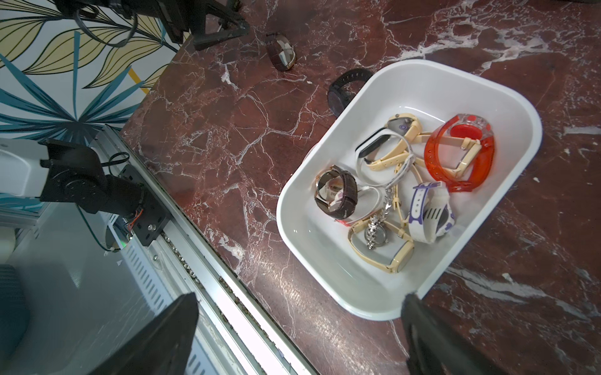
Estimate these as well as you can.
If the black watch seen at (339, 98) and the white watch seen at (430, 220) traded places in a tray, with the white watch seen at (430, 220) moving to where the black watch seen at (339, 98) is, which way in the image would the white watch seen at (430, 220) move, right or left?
left
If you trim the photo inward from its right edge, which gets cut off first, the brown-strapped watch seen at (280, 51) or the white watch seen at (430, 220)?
the white watch
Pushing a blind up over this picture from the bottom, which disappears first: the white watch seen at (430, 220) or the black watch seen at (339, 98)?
the white watch
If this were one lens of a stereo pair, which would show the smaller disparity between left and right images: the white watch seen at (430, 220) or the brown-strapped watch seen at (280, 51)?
the brown-strapped watch
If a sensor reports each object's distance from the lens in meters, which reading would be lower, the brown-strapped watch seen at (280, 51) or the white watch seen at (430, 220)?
the white watch
